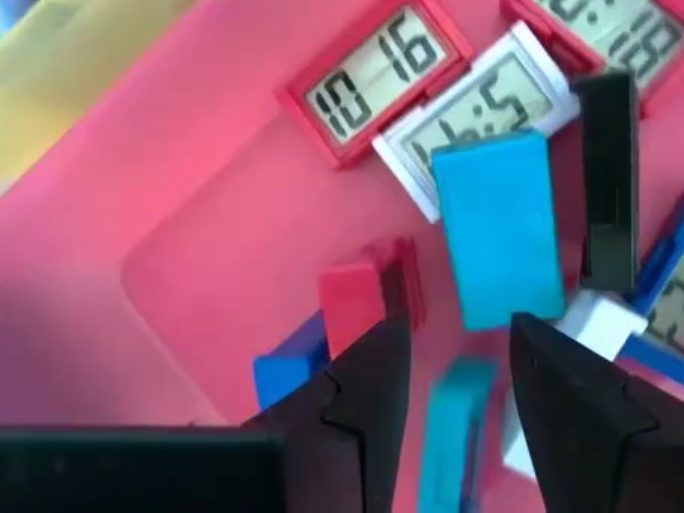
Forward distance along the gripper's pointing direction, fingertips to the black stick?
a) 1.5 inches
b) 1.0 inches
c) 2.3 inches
a
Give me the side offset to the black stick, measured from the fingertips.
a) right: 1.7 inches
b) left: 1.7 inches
a
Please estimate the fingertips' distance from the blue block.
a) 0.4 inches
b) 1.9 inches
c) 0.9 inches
b
